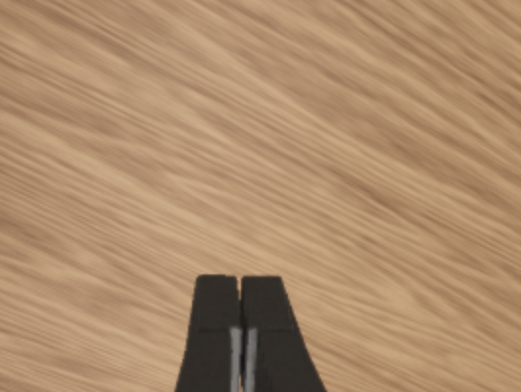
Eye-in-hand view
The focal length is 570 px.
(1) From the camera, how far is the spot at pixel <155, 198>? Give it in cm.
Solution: 45.1 cm
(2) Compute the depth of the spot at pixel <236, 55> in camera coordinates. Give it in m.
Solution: 0.412 m
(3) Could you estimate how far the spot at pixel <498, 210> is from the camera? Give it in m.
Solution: 0.497 m
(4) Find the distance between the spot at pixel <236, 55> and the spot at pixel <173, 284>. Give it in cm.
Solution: 20.1 cm
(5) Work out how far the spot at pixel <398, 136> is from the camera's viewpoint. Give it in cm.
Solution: 45.6 cm
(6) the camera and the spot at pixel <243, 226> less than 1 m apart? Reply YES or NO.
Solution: YES
